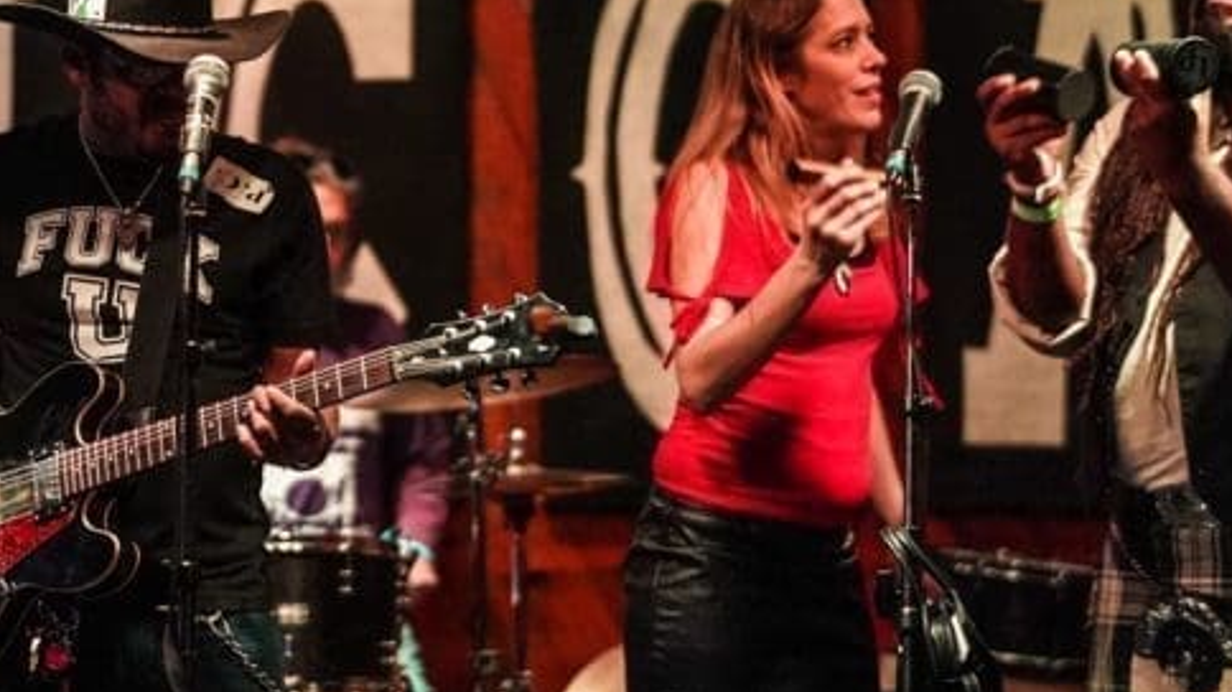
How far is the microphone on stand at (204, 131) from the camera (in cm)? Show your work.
Endpoints: (212, 54), (192, 195)
Actual size ≈ 21.0 cm
Size in the image = sqrt((212 - 192)^2 + (195 - 54)^2) = 142 px
Focal length ≈ 2820 px
Depth = focal length * actual size / size in the image = 2820 * 21.0 / 142 = 417.0 cm
